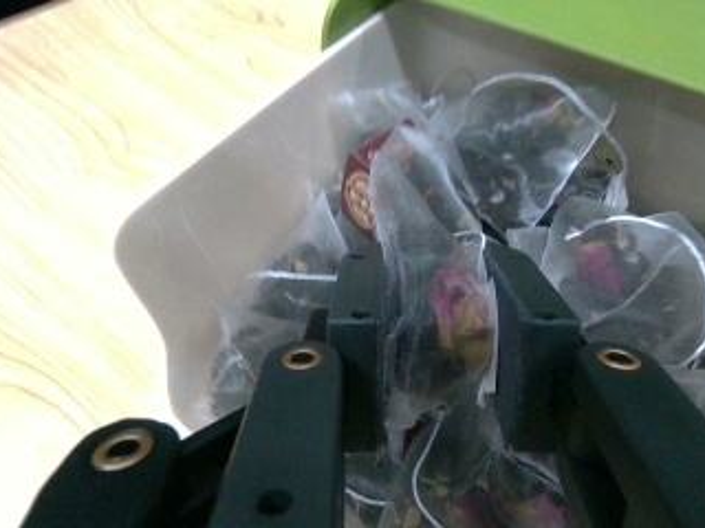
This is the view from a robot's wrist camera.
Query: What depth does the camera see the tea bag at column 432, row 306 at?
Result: Depth: 8.8 cm.
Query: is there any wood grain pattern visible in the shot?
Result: Yes, the pale surface on the left has a wood grain pattern.
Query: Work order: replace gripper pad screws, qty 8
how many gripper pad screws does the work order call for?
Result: The work order calls for 8 screws.
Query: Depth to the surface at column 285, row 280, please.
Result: Estimated at 12.4 cm.
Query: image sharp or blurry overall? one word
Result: Blurry
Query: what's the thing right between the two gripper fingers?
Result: It's a see-through mesh sachet with dried petals and leaves inside, probably a tea bag.
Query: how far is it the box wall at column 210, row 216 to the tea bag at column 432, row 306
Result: 6.8 cm
